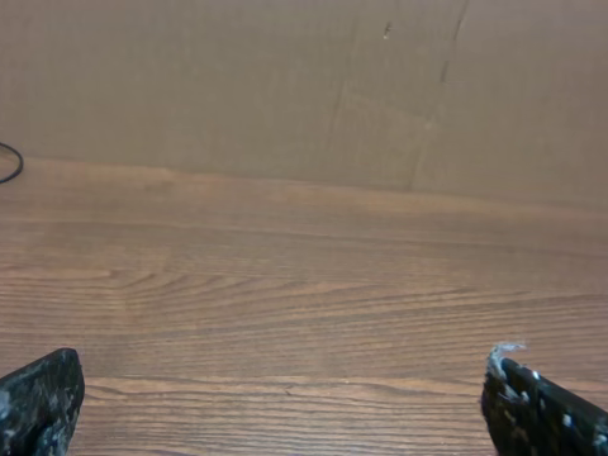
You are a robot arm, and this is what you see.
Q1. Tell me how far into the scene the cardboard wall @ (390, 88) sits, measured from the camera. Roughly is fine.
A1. Roughly 59 cm from the viewpoint.

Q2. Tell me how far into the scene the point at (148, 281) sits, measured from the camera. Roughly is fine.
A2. Roughly 37 cm from the viewpoint.

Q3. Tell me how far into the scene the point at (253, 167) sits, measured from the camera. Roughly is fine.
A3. Roughly 62 cm from the viewpoint.

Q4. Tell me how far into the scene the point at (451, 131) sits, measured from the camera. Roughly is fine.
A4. Roughly 64 cm from the viewpoint.

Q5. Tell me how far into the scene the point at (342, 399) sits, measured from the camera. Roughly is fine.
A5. Roughly 30 cm from the viewpoint.

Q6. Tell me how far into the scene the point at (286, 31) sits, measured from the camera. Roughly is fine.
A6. Roughly 53 cm from the viewpoint.

